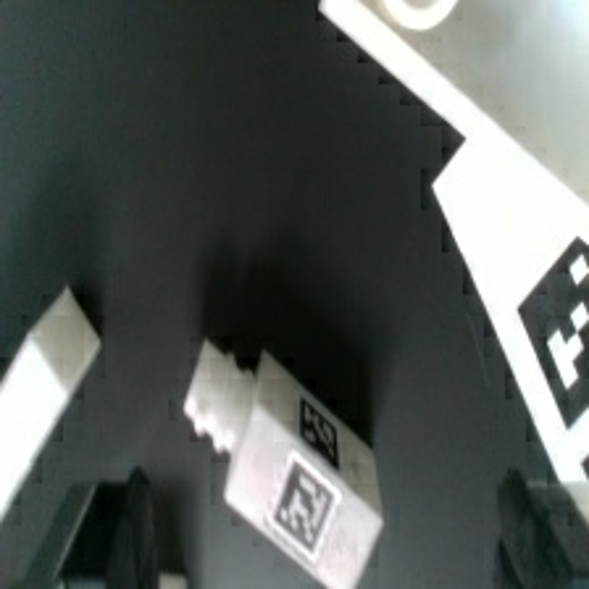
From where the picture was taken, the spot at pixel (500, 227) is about 190 mm away.
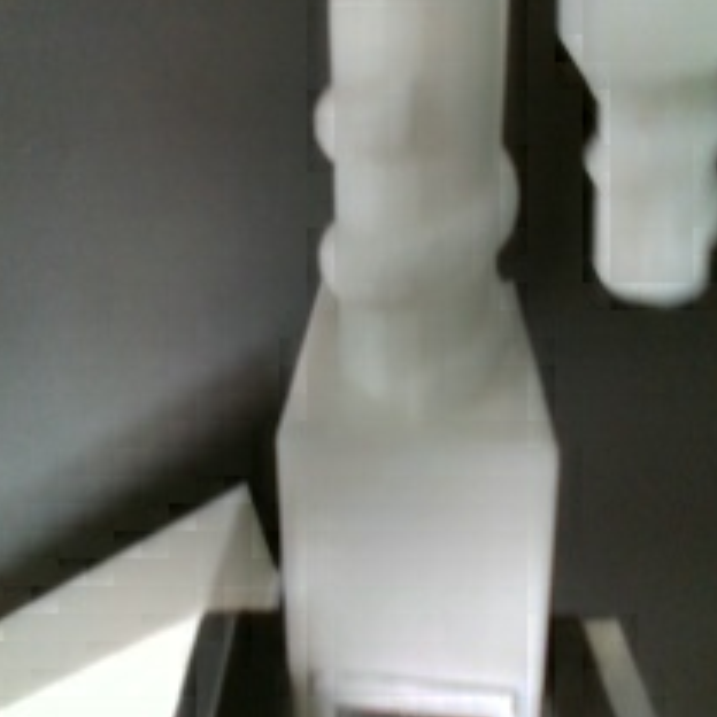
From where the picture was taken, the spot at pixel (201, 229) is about 140 mm away.
